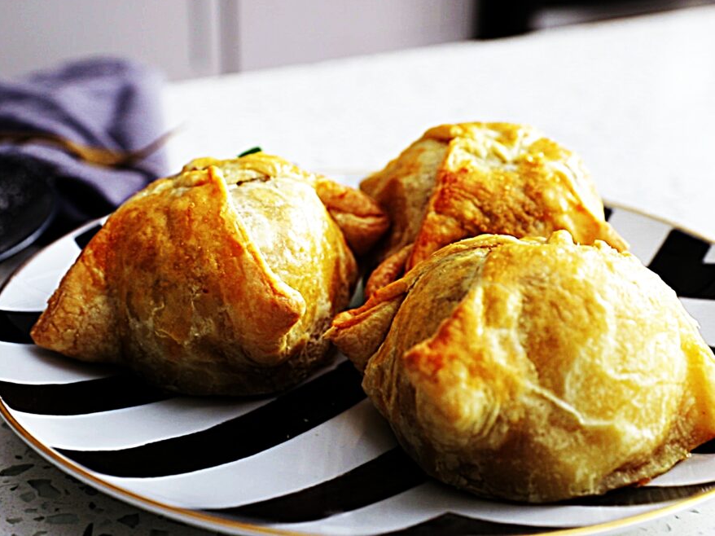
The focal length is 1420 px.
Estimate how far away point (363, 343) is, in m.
0.388
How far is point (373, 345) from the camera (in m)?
0.388
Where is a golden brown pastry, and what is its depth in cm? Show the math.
Position in the image: (217, 278)
Endpoints: (34, 338), (385, 221)
Span in pixels = sqrt((385 - 34)**2 + (338 - 221)**2) = 370 px
True span ~ 10.5 cm
Depth = focal length * true span / span in pixels = 1420 * 10.5 / 370 = 40.3 cm
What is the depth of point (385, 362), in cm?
37.4
